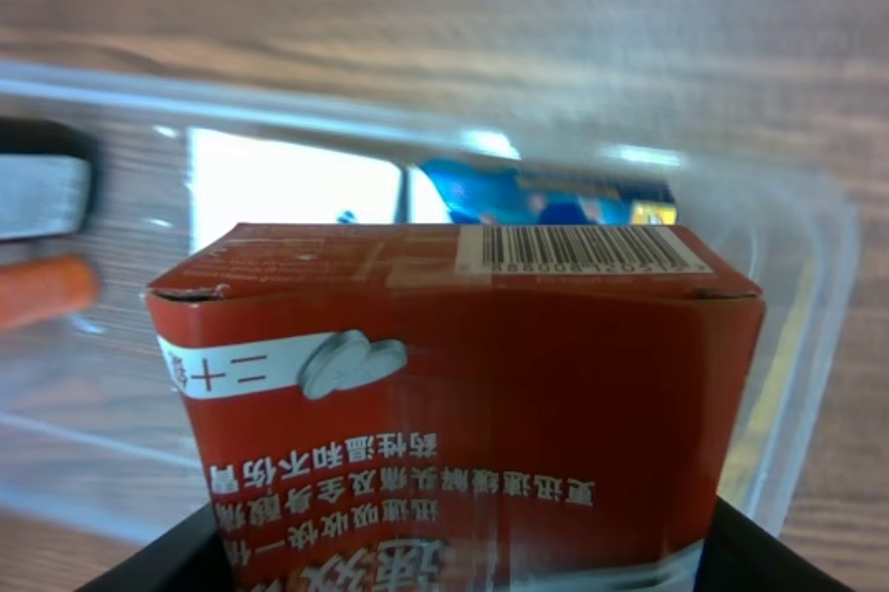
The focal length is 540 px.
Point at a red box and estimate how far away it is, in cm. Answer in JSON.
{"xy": [459, 384], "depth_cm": 6.1}
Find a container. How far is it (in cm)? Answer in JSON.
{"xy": [65, 437], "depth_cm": 29.2}
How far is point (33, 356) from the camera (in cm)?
28.3
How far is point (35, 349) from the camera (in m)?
0.283
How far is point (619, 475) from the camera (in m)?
0.063
